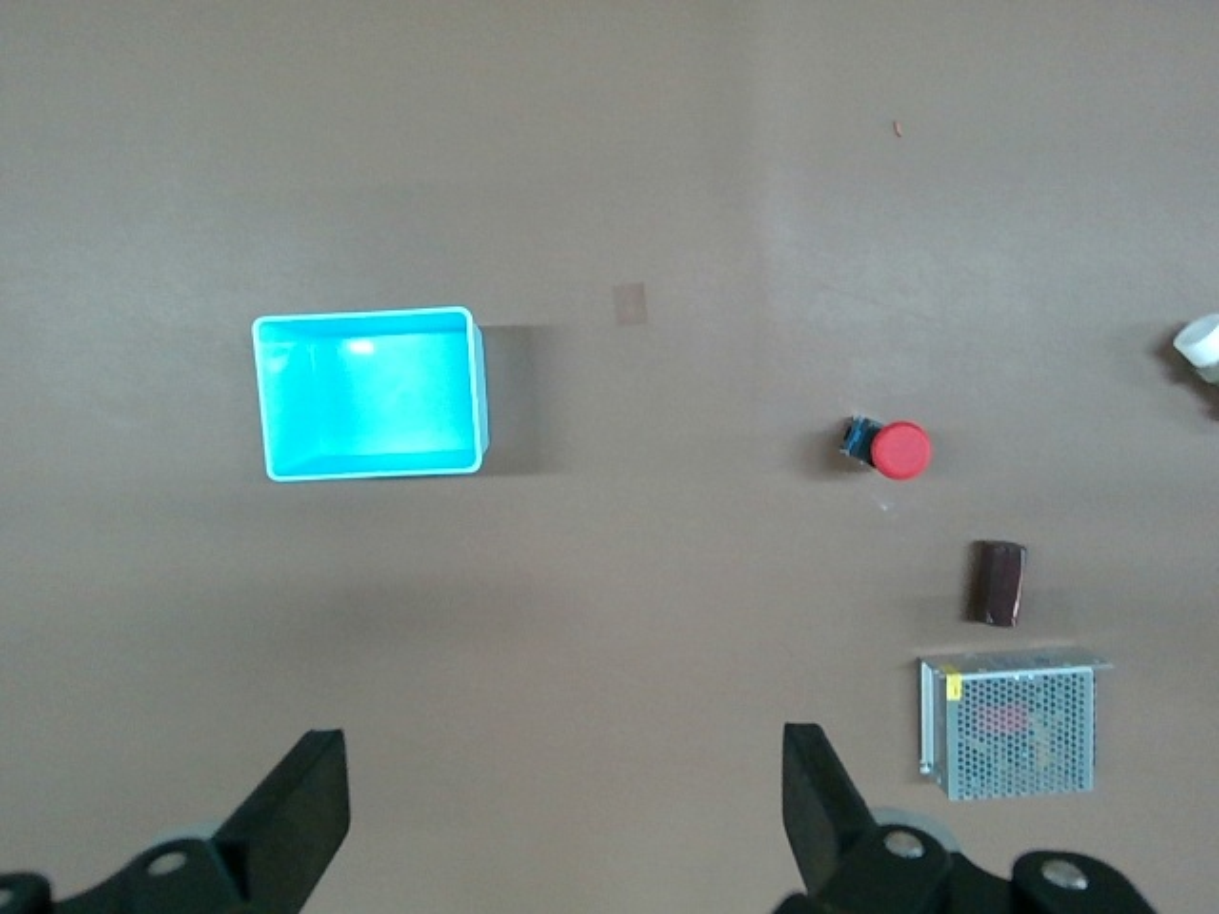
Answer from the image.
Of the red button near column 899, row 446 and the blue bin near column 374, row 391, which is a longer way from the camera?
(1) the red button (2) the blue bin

2

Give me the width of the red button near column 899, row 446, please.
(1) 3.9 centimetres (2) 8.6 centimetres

1

